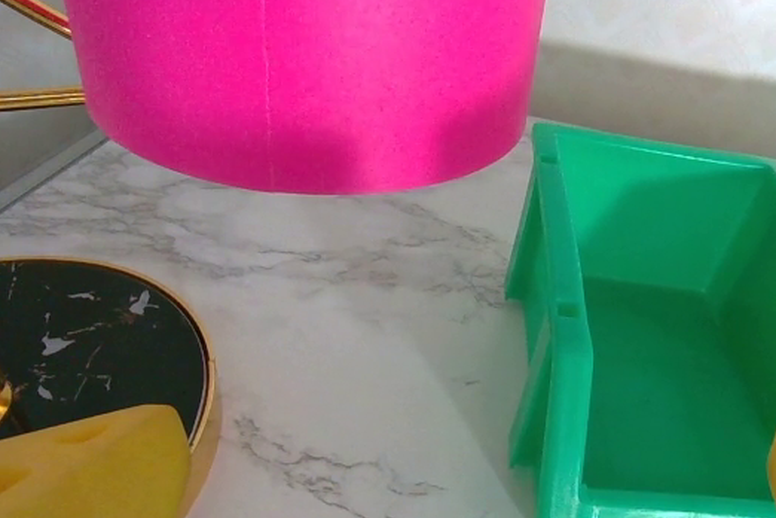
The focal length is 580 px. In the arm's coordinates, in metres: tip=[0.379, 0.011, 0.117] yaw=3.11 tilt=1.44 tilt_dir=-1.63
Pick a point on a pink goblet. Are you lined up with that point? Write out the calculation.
Pink goblet: pixel (304, 37)
Going straight down, the gripper lands: below the image
Error right in the image ~ -0.032 m
Error up in the image ~ 0.020 m
Image right, in the arm's axes = (cos(yaw), sin(yaw)) = (cos(3.11), sin(3.11)) = (-1.000, 0.032)
Image up, in the arm's axes = (-sin(yaw), cos(yaw)) = (-0.032, -1.000)
Move = error right * image right + error up * image up = -0.032 * (-1.000, 0.032) + 0.020 * (-0.032, -1.000) = (0.031, -0.021) m
New position = tip + move = (0.379, 0.011) + (0.031, -0.021) = (0.410, -0.010) m
Distance to move = sqrt(0.031**2 + (-0.021)**2) = 0.037 m
Lined up (within 0.02 m)? 0.037 >= 0.02, so no
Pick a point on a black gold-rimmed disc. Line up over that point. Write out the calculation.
Black gold-rimmed disc: pixel (88, 350)
Going straight down, the gripper lands: below the image
Error right in the image ~ -0.127 m
Error up in the image ~ 0.083 m
Image right, in the arm's axes = (cos(yaw), sin(yaw)) = (cos(3.11), sin(3.11)) = (-1.000, 0.032)
Image up, in the arm's axes = (-sin(yaw), cos(yaw)) = (-0.032, -1.000)
Move = error right * image right + error up * image up = -0.127 * (-1.000, 0.032) + 0.083 * (-0.032, -1.000) = (0.124, -0.087) m
New position = tip + move = (0.379, 0.011) + (0.124, -0.087) = (0.503, -0.076) m
Distance to move = sqrt(0.124**2 + (-0.087)**2) = 0.151 m
Lined up before moving (within 0.02 m)? 0.151 >= 0.02, so no
